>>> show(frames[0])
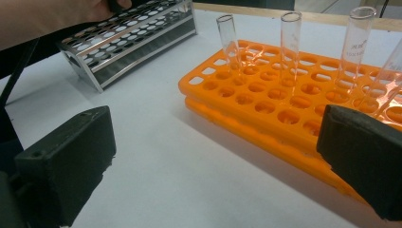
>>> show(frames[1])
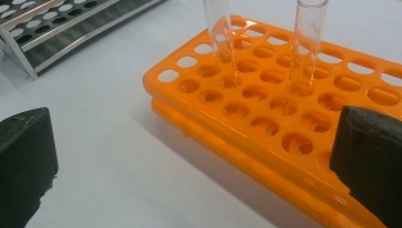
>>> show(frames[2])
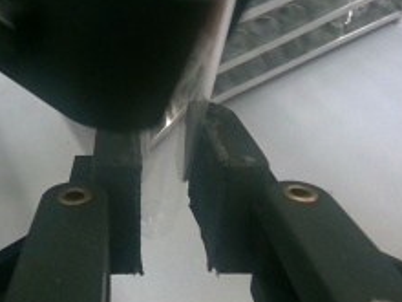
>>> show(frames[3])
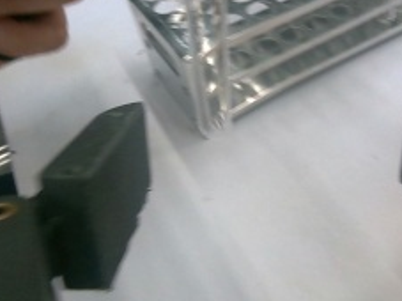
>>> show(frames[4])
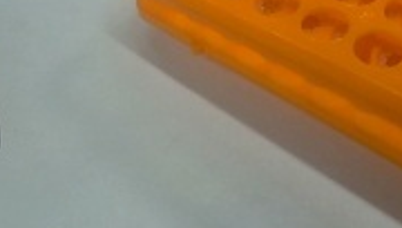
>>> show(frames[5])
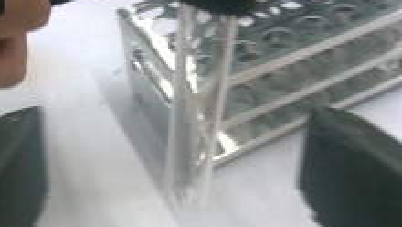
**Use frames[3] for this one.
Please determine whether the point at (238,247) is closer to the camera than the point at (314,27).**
Yes

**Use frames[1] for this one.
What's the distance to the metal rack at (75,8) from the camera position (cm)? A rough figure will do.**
~33 cm

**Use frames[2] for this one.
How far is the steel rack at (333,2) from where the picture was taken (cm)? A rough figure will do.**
~27 cm

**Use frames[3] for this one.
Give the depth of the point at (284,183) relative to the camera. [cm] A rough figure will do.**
~24 cm

